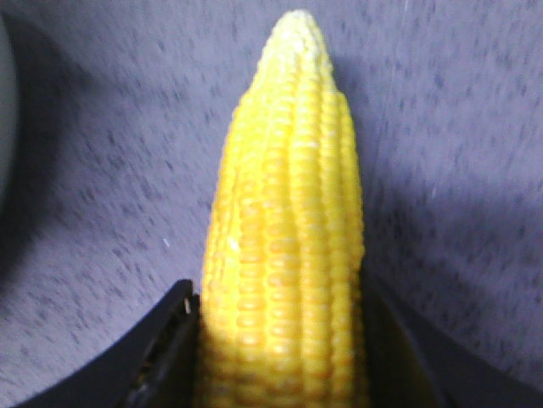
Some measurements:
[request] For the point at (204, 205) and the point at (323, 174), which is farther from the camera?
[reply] the point at (204, 205)
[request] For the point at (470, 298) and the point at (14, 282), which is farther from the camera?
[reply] the point at (14, 282)
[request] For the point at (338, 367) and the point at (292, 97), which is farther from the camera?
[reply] the point at (292, 97)
